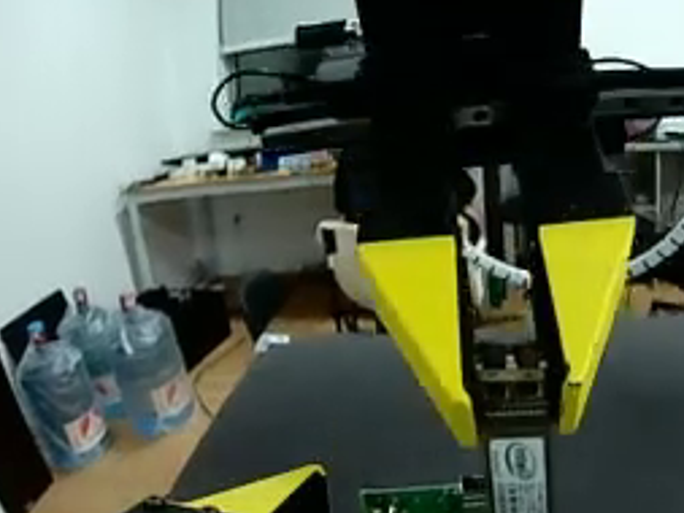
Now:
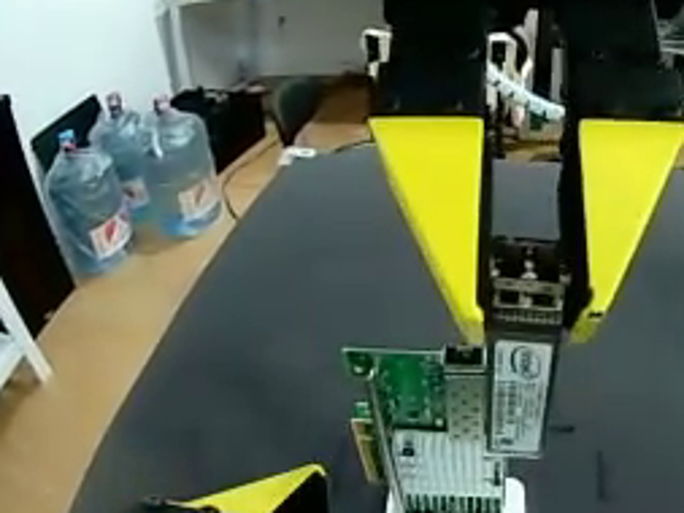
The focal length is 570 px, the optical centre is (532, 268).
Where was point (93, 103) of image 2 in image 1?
[59, 298]
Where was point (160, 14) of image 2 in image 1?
[120, 212]
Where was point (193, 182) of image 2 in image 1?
[164, 379]
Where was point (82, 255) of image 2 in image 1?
[58, 448]
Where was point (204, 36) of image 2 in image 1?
[162, 235]
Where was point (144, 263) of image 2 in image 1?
[122, 459]
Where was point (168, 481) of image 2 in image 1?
out of view
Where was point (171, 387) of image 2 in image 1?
out of view
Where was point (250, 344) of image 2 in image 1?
out of view
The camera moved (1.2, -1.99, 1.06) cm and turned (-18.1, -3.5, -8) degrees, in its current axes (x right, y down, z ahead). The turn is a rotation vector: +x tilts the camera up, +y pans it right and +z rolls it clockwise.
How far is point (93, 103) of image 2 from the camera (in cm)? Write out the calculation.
Match in image 1: (59, 298)
Lens distortion: too large to triangulate
Depth ≈ 178.5 cm
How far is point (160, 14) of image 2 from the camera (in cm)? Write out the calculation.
Match in image 1: (120, 212)
Lens distortion: too large to triangulate
Depth ≈ 208.7 cm
